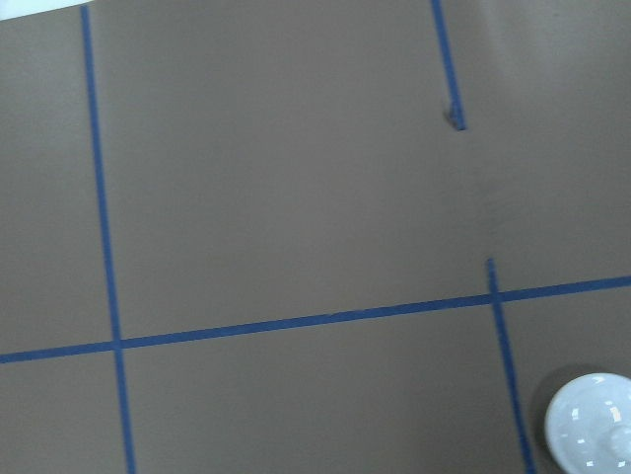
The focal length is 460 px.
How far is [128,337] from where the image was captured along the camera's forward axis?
491 mm

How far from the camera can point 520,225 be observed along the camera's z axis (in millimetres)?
454

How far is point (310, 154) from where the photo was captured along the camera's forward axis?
0.483 m

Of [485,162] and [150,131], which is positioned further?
[150,131]

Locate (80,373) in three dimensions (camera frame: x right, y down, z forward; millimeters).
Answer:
(-254, 145, 494)

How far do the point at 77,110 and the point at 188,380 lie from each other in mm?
327

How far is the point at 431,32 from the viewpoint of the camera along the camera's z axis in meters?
0.479

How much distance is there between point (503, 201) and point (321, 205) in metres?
0.182

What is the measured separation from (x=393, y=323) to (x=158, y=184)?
29.2cm

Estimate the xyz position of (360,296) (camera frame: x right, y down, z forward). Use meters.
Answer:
(0.045, 0.058, 0.466)

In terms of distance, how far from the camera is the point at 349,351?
0.463 m

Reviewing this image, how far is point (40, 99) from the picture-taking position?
52.5cm

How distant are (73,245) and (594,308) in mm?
542

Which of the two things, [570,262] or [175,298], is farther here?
[175,298]

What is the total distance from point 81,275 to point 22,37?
0.292 meters

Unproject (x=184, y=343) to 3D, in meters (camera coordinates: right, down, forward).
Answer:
(-0.138, 0.109, 0.483)

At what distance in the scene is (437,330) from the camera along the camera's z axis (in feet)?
1.493

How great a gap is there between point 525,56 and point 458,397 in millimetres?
348

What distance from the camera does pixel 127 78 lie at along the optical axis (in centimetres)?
51.4

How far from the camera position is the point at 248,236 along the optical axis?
48.4 centimetres
